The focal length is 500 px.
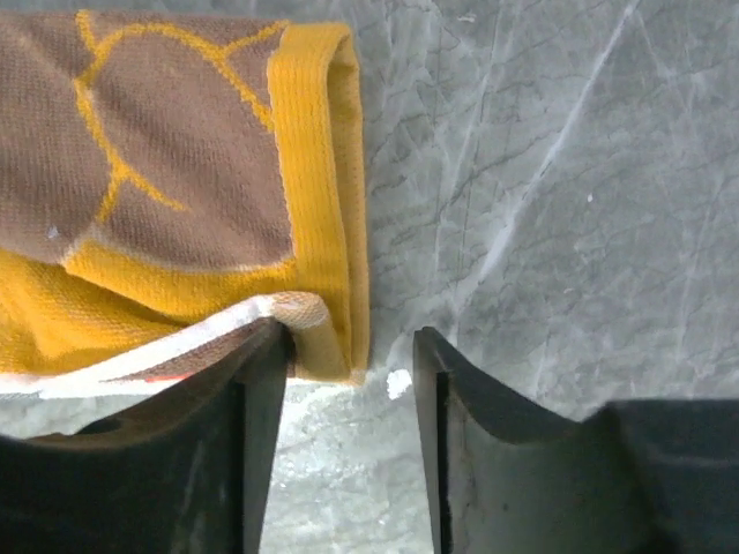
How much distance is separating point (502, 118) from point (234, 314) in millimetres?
94

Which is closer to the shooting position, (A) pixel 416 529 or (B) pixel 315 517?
(A) pixel 416 529

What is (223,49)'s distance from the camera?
0.134 meters

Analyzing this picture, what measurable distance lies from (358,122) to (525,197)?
0.174 ft

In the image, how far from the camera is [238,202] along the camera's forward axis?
141 millimetres

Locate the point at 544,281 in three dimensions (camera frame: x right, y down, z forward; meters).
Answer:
(0.053, 0.001, 0.151)

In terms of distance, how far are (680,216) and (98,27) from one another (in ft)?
0.565

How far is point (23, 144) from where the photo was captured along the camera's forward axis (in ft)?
0.456

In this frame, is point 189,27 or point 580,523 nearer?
point 580,523

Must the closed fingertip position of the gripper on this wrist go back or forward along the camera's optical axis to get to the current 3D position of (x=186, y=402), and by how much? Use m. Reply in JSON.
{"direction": "back", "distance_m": 0.063}

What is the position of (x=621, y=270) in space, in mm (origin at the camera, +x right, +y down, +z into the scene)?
(75, -2, 148)

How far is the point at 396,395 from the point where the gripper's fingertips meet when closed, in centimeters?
3.0

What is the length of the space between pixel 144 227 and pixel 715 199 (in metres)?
0.163

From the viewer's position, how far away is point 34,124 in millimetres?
139

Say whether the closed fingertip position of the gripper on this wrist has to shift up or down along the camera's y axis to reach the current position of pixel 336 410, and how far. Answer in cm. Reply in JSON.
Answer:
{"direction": "down", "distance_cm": 2.7}

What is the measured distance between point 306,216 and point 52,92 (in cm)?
8.0

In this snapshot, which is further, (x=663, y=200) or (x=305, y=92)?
(x=663, y=200)

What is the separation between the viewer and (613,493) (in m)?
0.031

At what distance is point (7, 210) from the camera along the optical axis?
14.1 cm

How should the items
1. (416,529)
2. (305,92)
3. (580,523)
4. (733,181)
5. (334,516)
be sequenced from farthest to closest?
(334,516) → (733,181) → (305,92) → (416,529) → (580,523)

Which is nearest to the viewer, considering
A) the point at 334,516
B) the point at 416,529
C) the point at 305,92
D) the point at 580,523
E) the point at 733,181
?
the point at 580,523

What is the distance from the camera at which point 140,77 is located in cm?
13.7

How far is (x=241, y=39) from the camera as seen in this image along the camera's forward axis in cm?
13.4

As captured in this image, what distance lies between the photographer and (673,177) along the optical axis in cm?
14.1

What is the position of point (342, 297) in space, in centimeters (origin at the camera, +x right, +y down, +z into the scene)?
(-0.8, 0.6, 13.9)

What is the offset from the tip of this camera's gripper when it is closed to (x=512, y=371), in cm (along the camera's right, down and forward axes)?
(5.1, 1.2, 1.0)

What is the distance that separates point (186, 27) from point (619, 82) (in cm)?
11.9
